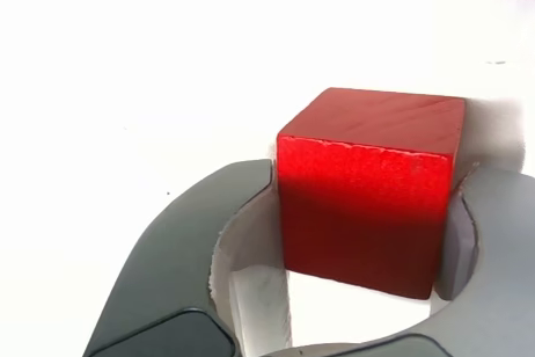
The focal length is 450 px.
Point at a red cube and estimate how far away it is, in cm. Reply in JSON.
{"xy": [367, 190], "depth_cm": 10.2}
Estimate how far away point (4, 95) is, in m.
0.189
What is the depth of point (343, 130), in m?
0.105
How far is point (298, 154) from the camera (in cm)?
10.5
